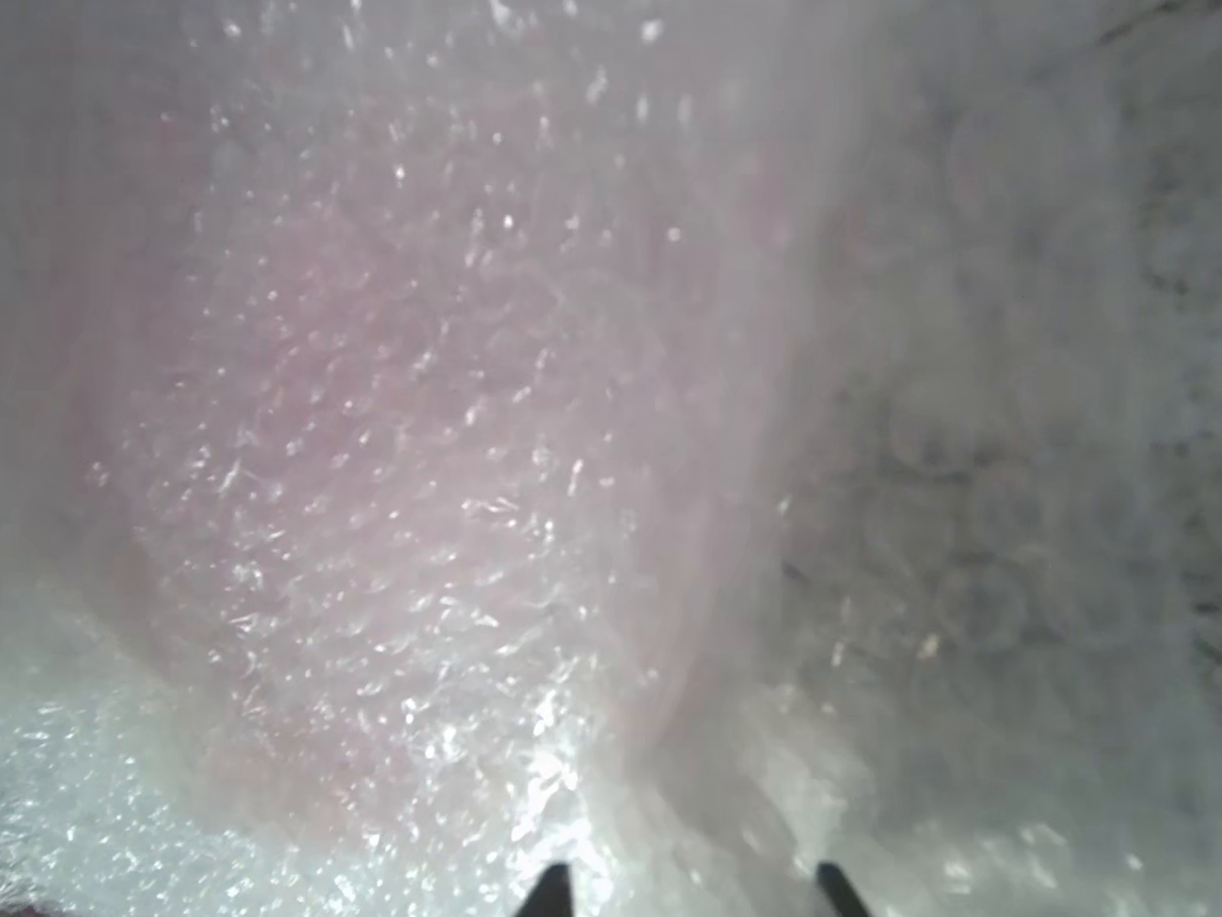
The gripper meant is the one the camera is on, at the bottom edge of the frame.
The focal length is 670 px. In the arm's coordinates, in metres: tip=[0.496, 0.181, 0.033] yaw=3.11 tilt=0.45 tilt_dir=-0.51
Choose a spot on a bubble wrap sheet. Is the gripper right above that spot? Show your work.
Bubble wrap sheet: at (463, 363)
Where the gripper would land: (740, 836)
Offset right in the picture: about -0.051 m
Offset up in the picture: about 0.070 m
Picture right, in the arm's axes = (cos(yaw), sin(yaw)) = (cos(3.11), sin(3.11)) = (-1.000, 0.032)
Picture up, in the arm's axes = (-sin(yaw), cos(yaw)) = (-0.032, -1.000)
Move = offset right * picture right + offset up * picture up = -0.051 * (-1.000, 0.032) + 0.070 * (-0.032, -1.000) = (0.049, -0.072) m
Target = tip + move = (0.496, 0.181) + (0.049, -0.072) = (0.545, 0.109) m
Distance to move = sqrt(0.049^2 + (-0.072)^2) = 0.087 m
Lined up (within 0.02 m)? 0.087 >= 0.02, so no
